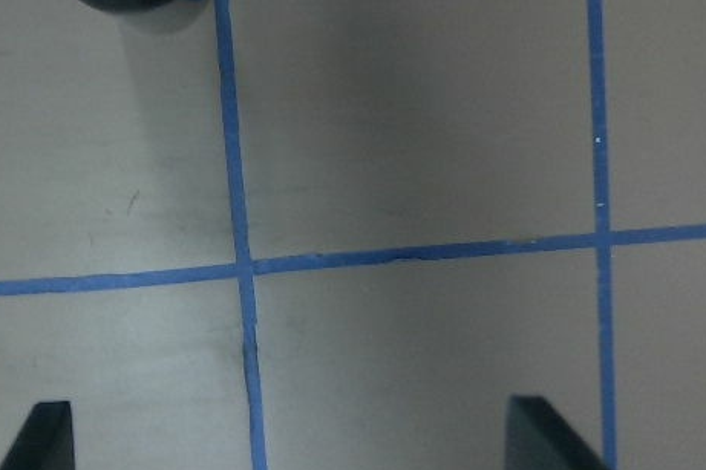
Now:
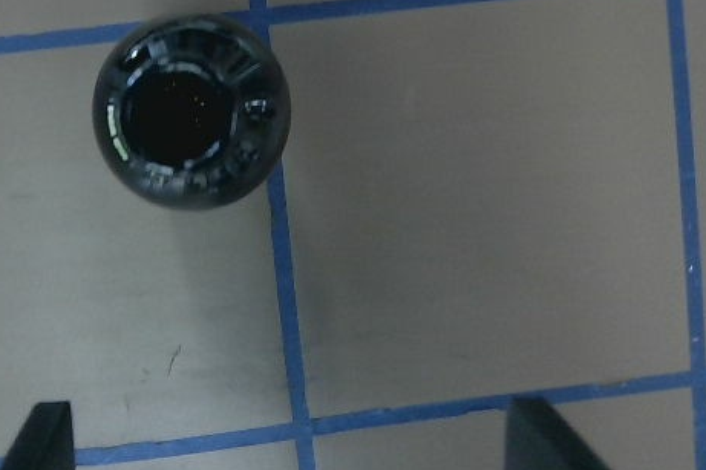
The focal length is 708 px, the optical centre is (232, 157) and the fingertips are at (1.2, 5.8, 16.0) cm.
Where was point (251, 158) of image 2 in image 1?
out of view
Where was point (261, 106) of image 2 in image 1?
out of view
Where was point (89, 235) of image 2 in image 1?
[61, 89]
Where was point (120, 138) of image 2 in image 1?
out of view
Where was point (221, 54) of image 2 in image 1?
out of view
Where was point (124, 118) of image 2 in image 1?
out of view
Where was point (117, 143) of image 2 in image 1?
out of view
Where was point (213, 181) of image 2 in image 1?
out of view
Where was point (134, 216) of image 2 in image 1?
[99, 73]
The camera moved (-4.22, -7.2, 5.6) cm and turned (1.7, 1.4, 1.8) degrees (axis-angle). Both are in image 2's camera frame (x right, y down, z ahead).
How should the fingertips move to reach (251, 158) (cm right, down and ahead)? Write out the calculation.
Same point in image 1: out of view, so can't triangulate
Estimated depth ≈ 24.6 cm
Right of the camera = (x - centre x) · depth / focal length = (251 - 232) · 24.6 / 708 = 0.7 cm
Down from the camera = (y - centre y) · depth / focal length = (158 - 157) · 24.6 / 708 = 0.0 cm
Offset = (right, down, depth) - fingertips = (0.7, 0.0, 24.6) - (1.2, 5.8, 16.0) = (-0.5, -5.8, 8.6) cm
Between the fingers? no
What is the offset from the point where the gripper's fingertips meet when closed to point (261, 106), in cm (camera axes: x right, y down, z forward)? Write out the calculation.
Same point in image 1: out of view, so can't triangulate
Estimated depth ≈ 24.6 cm
Right of the camera = (x - centre x) · depth / focal length = (261 - 232) · 24.6 / 708 = 1.0 cm
Down from the camera = (y - centre y) · depth / focal length = (106 - 157) · 24.6 / 708 = -1.8 cm
Offset = (right, down, depth) - fingertips = (1.0, -1.8, 24.6) - (1.2, 5.8, 16.0) = (-0.2, -7.6, 8.6) cm
Between the fingers? no
